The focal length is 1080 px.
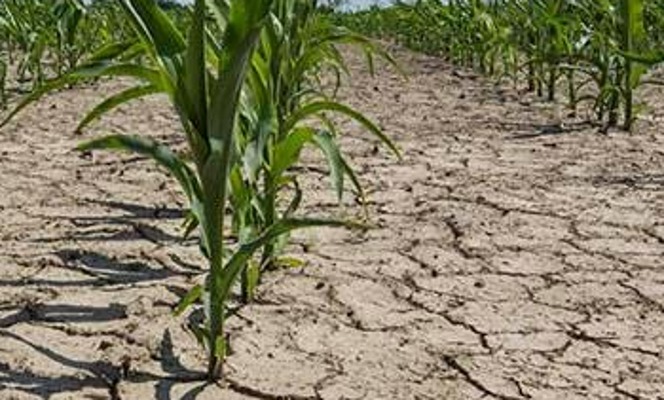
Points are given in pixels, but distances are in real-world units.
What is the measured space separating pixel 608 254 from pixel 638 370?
0.66 meters

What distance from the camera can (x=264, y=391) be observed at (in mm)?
1602

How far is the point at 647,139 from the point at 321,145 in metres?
2.34

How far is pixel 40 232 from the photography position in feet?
7.99

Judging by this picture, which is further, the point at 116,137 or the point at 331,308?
the point at 331,308

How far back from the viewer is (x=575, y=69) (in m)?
4.19

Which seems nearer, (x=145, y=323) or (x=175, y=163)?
(x=175, y=163)

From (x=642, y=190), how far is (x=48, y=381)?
191cm

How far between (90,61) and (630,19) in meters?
2.39

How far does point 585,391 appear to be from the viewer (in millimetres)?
1689

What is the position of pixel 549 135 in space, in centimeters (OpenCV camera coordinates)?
(75, -23, 398)

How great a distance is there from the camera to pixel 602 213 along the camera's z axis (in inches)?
109

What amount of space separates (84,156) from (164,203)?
2.31 feet

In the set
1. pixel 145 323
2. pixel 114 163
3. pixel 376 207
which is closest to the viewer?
pixel 145 323

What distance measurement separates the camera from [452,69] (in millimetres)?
7160

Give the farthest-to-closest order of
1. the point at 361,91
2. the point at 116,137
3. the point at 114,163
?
the point at 361,91 → the point at 114,163 → the point at 116,137

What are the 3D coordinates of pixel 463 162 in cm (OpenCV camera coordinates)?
(40, -12, 344)

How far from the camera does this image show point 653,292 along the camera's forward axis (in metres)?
2.16

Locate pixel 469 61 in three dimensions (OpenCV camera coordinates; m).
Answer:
(0.85, -0.88, 6.97)

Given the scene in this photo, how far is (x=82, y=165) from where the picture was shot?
323 cm

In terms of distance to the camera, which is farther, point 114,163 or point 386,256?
point 114,163

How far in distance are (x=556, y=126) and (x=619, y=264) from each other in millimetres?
1903

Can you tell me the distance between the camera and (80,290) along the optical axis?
6.51 feet
